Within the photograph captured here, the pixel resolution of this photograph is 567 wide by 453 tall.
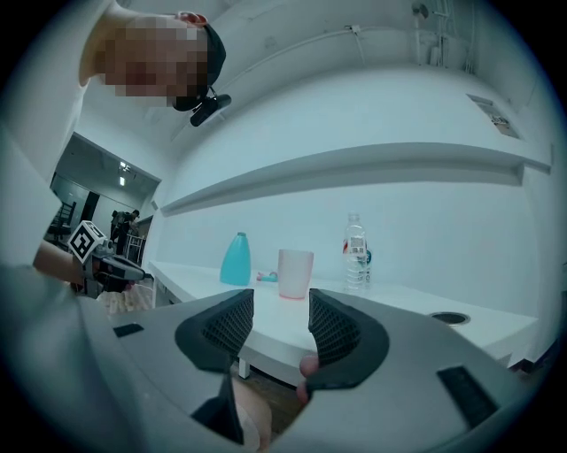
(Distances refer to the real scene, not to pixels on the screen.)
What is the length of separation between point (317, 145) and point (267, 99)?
1.431 m

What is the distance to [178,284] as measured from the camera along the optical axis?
209mm

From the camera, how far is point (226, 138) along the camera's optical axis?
1.562 meters

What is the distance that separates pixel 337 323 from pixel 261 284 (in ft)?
1.117

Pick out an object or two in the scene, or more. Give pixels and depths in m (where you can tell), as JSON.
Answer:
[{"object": "pink cup", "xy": [294, 272], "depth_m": 0.255}, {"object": "teal container", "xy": [235, 259], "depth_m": 0.326}, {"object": "clear water bottle", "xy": [355, 252]}]

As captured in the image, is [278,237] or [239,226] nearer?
[278,237]

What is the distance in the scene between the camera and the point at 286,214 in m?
0.925

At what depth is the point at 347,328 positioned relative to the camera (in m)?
0.060

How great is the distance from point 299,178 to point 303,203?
0.221 m

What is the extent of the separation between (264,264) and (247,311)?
82.1 centimetres

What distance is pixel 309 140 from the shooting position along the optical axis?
823 millimetres

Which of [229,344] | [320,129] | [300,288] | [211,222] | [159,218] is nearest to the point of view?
[229,344]

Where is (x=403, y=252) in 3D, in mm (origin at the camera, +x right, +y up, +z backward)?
(601, -140, -520)

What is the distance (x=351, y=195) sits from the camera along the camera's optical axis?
74.0cm

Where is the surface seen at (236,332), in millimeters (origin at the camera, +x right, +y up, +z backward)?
(-32, -78, -78)

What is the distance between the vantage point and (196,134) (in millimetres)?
2449

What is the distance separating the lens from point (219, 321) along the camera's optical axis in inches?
2.48

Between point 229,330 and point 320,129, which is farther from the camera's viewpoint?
point 320,129
